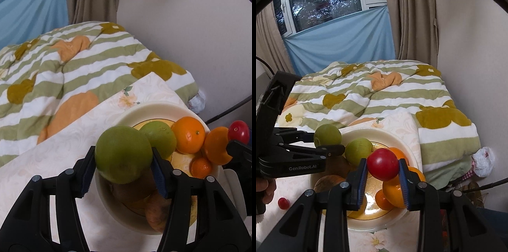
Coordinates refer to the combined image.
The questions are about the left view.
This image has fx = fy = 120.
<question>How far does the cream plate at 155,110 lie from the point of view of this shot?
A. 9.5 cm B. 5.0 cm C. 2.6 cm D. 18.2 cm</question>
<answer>D</answer>
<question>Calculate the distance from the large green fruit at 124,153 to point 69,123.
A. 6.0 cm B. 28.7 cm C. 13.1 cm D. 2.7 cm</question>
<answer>B</answer>
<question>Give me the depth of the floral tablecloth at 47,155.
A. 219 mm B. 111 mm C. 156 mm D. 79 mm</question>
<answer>C</answer>
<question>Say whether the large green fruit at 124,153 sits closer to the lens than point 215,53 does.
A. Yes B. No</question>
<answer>A</answer>
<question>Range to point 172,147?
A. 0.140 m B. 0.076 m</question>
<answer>A</answer>
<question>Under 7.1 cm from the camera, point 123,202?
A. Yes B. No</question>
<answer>B</answer>
